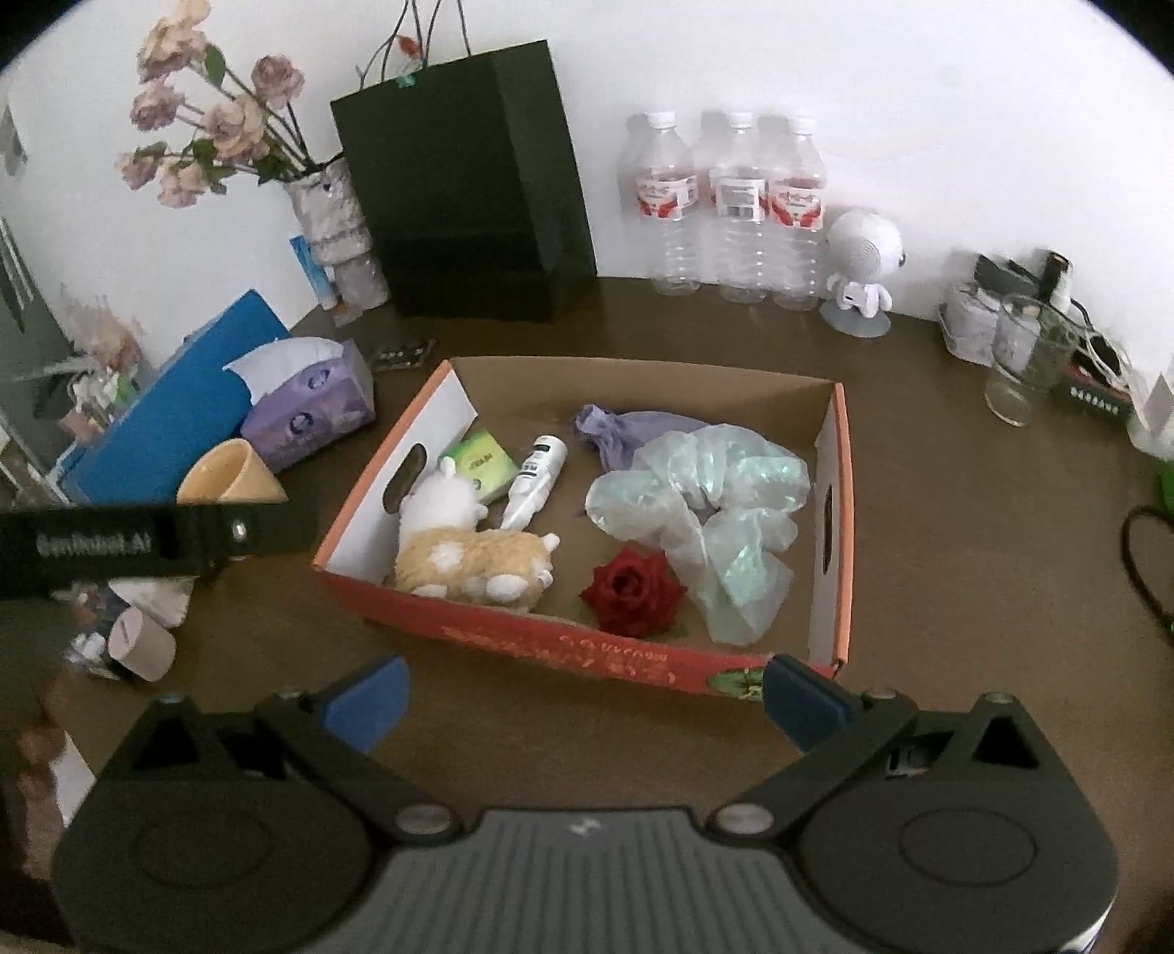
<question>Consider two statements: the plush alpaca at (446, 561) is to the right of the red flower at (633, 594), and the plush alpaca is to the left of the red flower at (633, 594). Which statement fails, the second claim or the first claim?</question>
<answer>the first claim</answer>
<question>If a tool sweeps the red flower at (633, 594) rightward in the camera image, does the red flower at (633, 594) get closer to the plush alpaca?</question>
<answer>no</answer>
